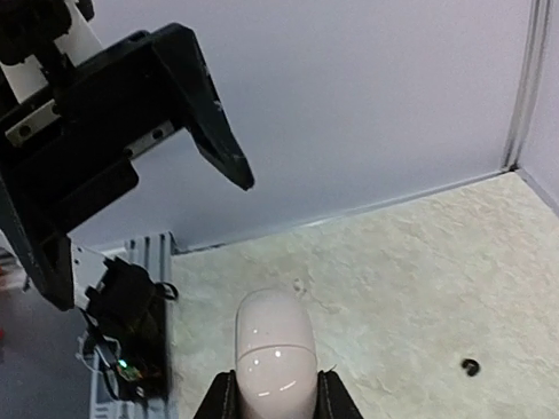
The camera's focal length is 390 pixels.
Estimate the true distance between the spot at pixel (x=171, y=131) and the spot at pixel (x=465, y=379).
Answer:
463 millimetres
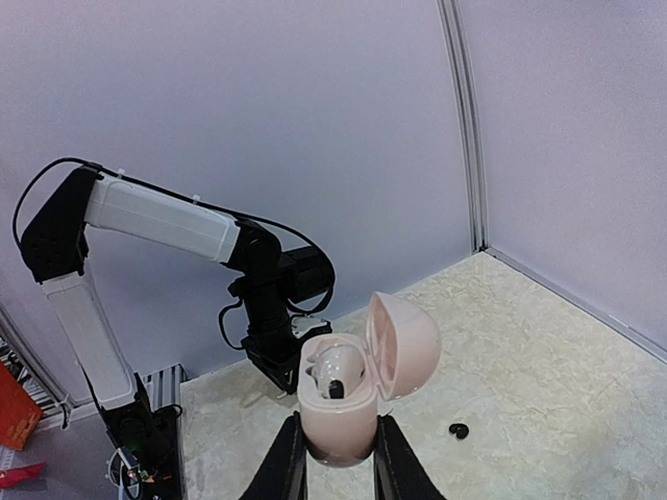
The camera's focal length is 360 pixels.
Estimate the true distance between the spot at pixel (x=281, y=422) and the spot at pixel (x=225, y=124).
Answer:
477 millimetres
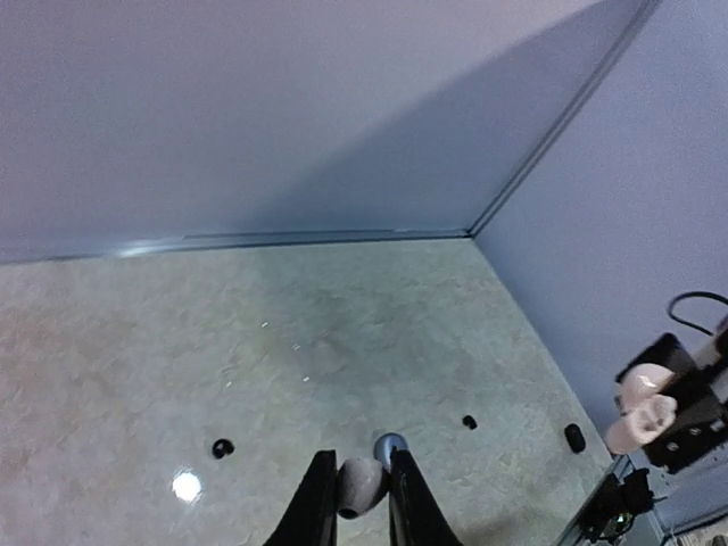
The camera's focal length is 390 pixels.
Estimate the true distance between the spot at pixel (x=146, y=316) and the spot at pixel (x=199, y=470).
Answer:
224 millimetres
